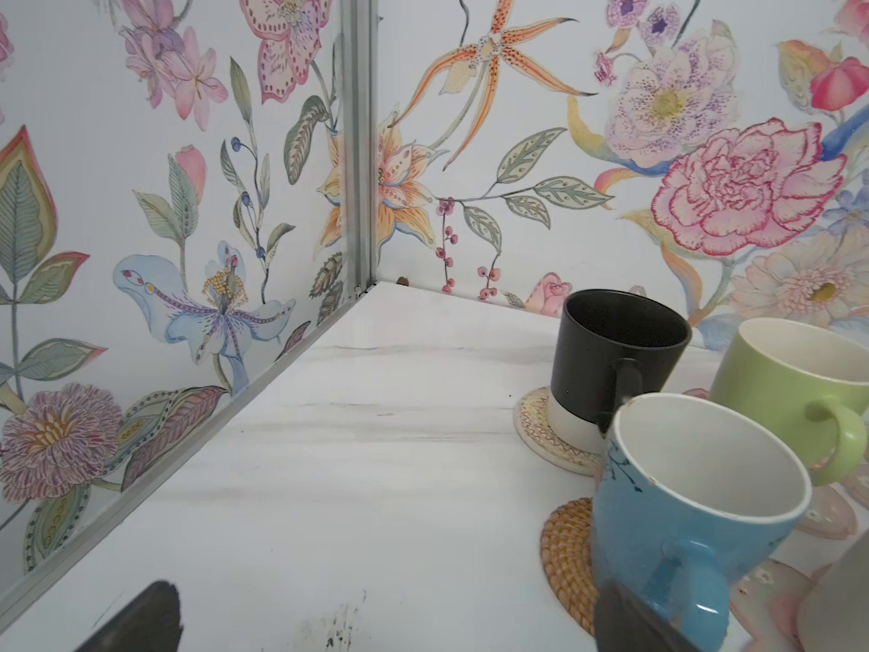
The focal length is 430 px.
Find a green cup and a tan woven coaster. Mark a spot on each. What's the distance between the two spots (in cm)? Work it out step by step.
Green cup: at (797, 378), depth: about 27.5 cm
Tan woven coaster: at (568, 527), depth: about 29.8 cm
Difference in the image plane: about 16.8 cm
Depth difference = 29.8 - 27.5 = 2.3 cm
Distance = sqrt(difference in the image plane^2 + depth difference^2) = sqrt(16.8^2 + 2.3^2) = 17.0 cm
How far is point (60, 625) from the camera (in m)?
0.24
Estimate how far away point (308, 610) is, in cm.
25.4
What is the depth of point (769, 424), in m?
0.29
